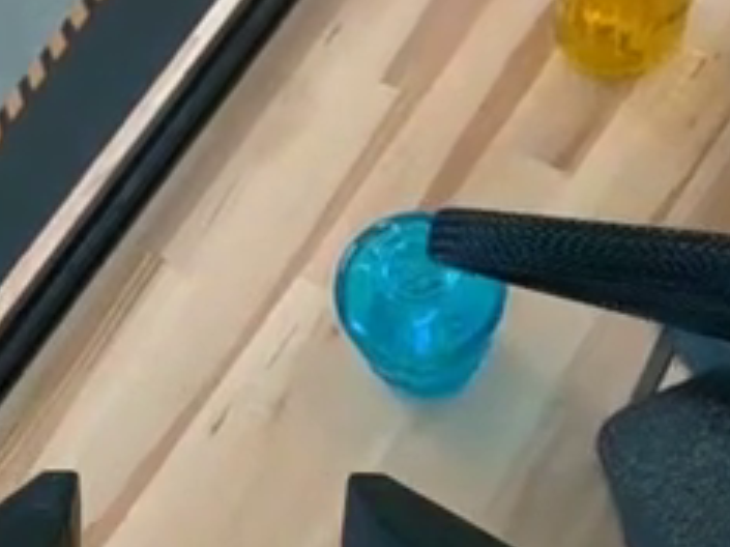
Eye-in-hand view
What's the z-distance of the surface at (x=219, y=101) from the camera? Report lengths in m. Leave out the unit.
0.575
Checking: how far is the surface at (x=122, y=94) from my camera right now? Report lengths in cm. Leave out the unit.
160.8
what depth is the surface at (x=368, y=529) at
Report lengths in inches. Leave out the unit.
3.8
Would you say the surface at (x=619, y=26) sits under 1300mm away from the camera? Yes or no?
yes
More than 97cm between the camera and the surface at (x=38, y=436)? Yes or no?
no
